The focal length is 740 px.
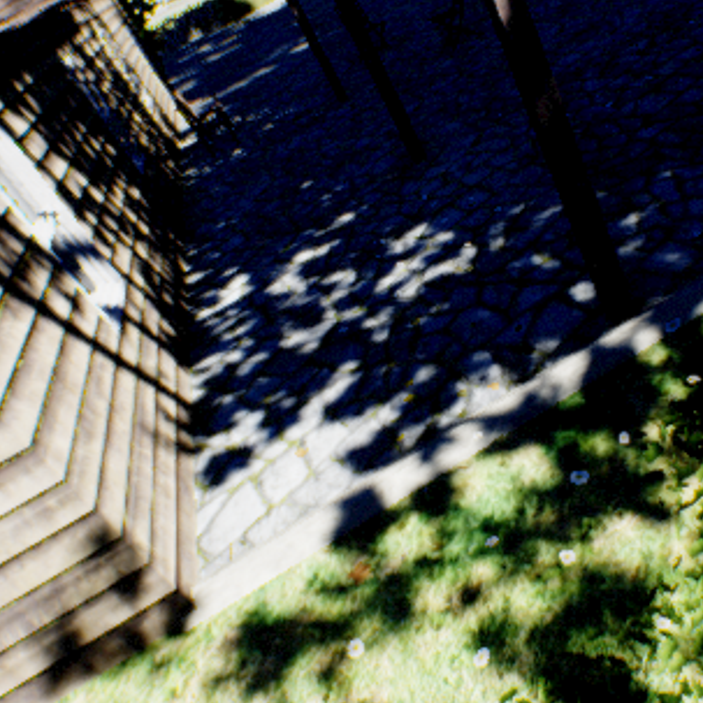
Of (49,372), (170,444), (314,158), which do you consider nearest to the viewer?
(49,372)

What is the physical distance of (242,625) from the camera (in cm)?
436

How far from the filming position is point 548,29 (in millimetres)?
10910

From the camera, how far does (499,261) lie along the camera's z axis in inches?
239

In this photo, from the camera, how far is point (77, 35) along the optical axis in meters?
11.8

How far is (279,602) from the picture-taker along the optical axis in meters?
4.35

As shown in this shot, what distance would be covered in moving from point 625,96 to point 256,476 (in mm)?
5519

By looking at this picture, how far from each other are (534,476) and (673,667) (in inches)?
53.2

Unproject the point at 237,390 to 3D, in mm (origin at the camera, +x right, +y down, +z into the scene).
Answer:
(-896, 314, 6528)

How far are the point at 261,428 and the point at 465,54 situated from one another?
8.56 m

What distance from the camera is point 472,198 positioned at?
7.23m

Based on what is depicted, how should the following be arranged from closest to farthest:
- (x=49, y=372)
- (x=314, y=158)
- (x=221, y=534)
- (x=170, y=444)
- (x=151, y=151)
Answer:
(x=49, y=372), (x=221, y=534), (x=170, y=444), (x=314, y=158), (x=151, y=151)

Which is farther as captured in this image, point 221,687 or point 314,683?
point 221,687

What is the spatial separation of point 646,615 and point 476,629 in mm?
821

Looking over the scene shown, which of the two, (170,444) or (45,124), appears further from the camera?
(45,124)

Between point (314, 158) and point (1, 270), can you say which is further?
point (314, 158)

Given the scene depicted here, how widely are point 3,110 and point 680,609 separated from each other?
243 inches

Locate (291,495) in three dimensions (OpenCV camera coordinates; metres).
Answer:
(-0.35, 0.92, 5.04)

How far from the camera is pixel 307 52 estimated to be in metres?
19.0

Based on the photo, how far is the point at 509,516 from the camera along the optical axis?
3936 mm

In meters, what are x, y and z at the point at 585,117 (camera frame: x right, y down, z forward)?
(2.53, -2.54, 7.58)

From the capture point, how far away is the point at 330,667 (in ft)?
12.5

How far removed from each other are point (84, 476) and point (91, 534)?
301 mm
